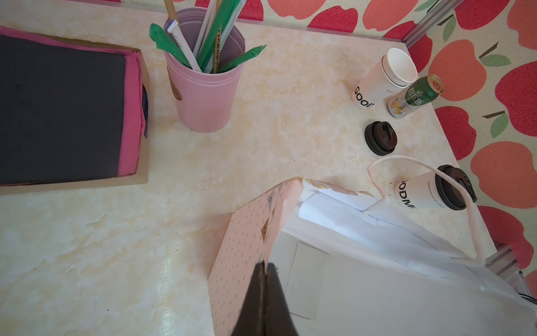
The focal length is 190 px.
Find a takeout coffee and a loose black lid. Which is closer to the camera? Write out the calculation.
Takeout coffee: at (430, 192), depth ≈ 40.4 cm
Loose black lid: at (380, 138), depth ≈ 48.5 cm
Compare the depths: 40.4 < 48.5
Closer to the camera: takeout coffee
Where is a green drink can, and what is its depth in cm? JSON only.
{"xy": [415, 96], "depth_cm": 49.5}
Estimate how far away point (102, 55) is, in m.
0.308
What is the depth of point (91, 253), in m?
0.273
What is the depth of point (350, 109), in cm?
52.3
